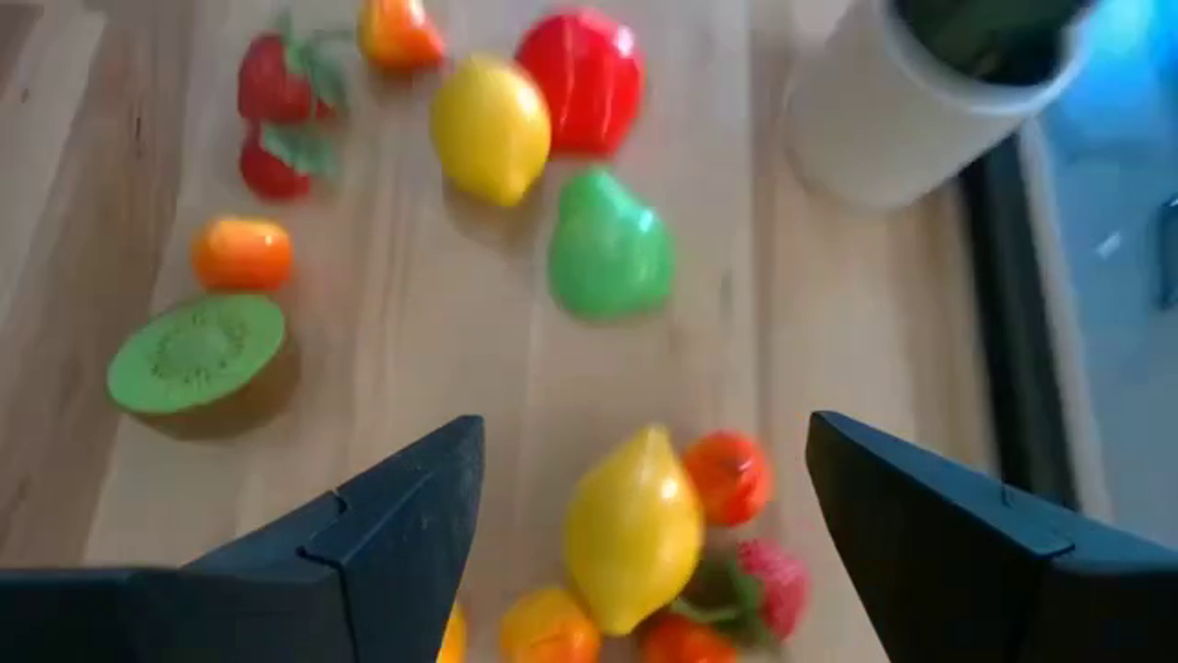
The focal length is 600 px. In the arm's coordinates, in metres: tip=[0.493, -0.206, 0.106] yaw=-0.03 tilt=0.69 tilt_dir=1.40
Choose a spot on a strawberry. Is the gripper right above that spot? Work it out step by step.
Strawberry: at (764, 588)
Where the gripper would land: (603, 473)
Gap right in the image ≈ 0.051 m
Gap up in the image ≈ -0.033 m
Image right, in the arm's axes = (cos(yaw), sin(yaw)) = (cos(-0.03), sin(-0.03)) = (1.000, -0.030)
Image up, in the arm's axes = (-sin(yaw), cos(yaw)) = (0.030, 1.000)
Move = gap right · image right + gap up · image up = 0.051 · (1.000, -0.030) + (-0.033) · (0.030, 1.000) = (0.050, -0.035) m
Goal = tip + move = (0.493, -0.206) + (0.050, -0.035) = (0.543, -0.241) m
Distance to move = √(0.050² + (-0.035)²) = 0.061 m
Lined up (within 0.02 m)? 0.061 ≥ 0.02, so no
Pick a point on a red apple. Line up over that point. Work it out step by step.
Red apple: at (584, 80)
Where the gripper would land: (603, 473)
Gap right in the image ≈ -0.008 m
Gap up in the image ≈ 0.149 m
Image right, in the arm's axes = (cos(yaw), sin(yaw)) = (cos(-0.03), sin(-0.03)) = (1.000, -0.030)
Image up, in the arm's axes = (-sin(yaw), cos(yaw)) = (0.030, 1.000)
Move = gap right · image right + gap up · image up = -0.008 · (1.000, -0.030) + 0.149 · (0.030, 1.000) = (-0.004, 0.149) m
Goal = tip + move = (0.493, -0.206) + (-0.004, 0.149) = (0.489, -0.057) m
Distance to move = √((-0.004)² + 0.149²) = 0.149 m
Lined up before moving (within 0.02 m)? 0.149 ≥ 0.02, so no
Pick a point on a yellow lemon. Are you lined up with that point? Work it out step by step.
Yellow lemon: at (630, 525)
Where the gripper would land: (603, 473)
Gap right in the image ≈ 0.007 m
Gap up in the image ≈ -0.016 m
Image right, in the arm's axes = (cos(yaw), sin(yaw)) = (cos(-0.03), sin(-0.03)) = (1.000, -0.030)
Image up, in the arm's axes = (-sin(yaw), cos(yaw)) = (0.030, 1.000)
Move = gap right · image right + gap up · image up = 0.007 · (1.000, -0.030) + (-0.016) · (0.030, 1.000) = (0.007, -0.016) m
Goal = tip + move = (0.493, -0.206) + (0.007, -0.016) = (0.500, -0.222) m
Distance to move = √(0.007² + (-0.016)²) = 0.017 m
Lined up (within 0.02 m)? 0.017 < 0.02, so yes
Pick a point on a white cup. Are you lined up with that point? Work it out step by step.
White cup: at (921, 93)
Where the gripper would land: (603, 473)
Gap right in the image ≈ 0.098 m
Gap up in the image ≈ 0.118 m
Image right, in the arm's axes = (cos(yaw), sin(yaw)) = (cos(-0.03), sin(-0.03)) = (1.000, -0.030)
Image up, in the arm's axes = (-sin(yaw), cos(yaw)) = (0.030, 1.000)
Move = gap right · image right + gap up · image up = 0.098 · (1.000, -0.030) + 0.118 · (0.030, 1.000) = (0.102, 0.115) m
Goal = tip + move = (0.493, -0.206) + (0.102, 0.115) = (0.595, -0.091) m
Distance to move = √(0.102² + 0.115²) = 0.154 m
Lined up (within 0.02 m)? 0.154 ≥ 0.02, so no
